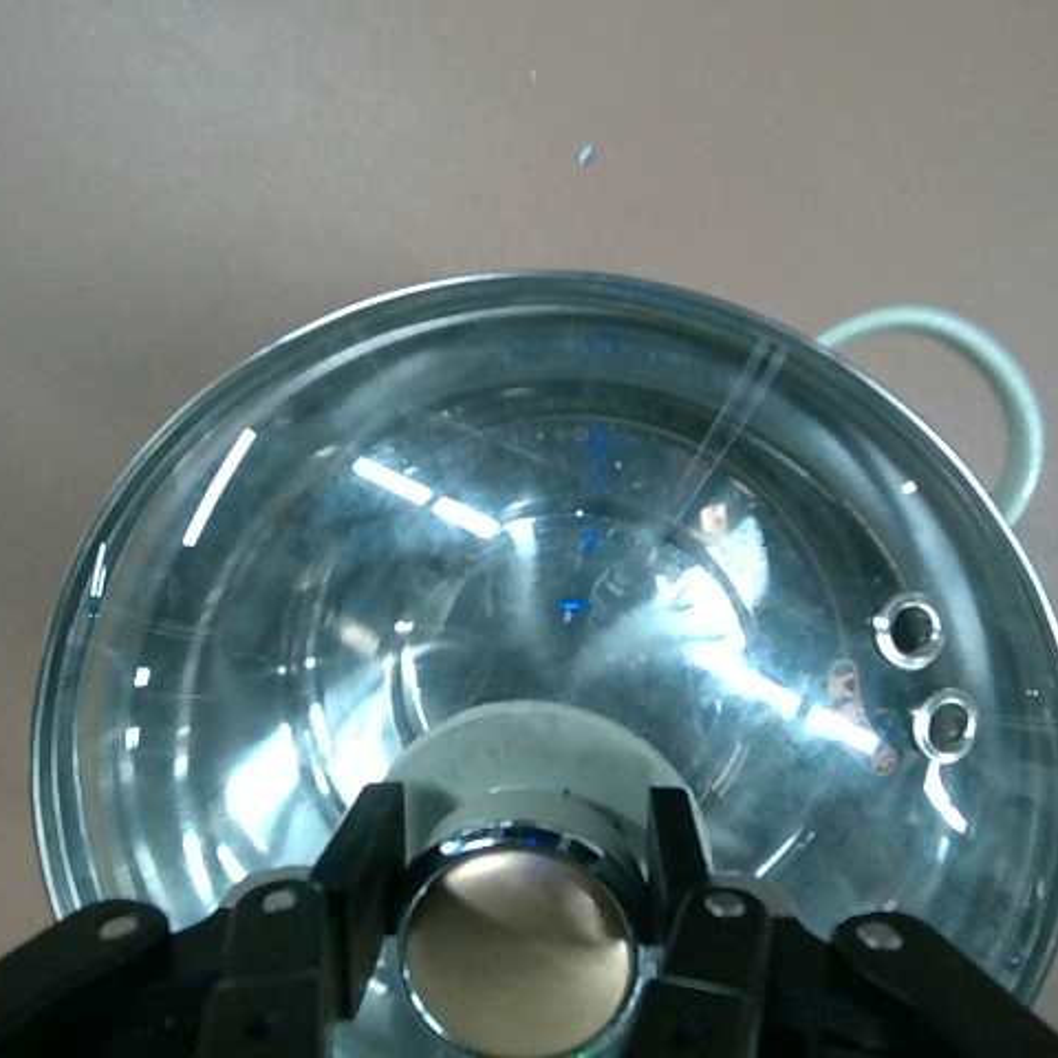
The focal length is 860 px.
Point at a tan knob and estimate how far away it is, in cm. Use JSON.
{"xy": [516, 959], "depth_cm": 14.3}
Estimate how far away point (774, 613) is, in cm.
24.8
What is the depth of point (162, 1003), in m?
0.104
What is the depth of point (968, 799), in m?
0.215
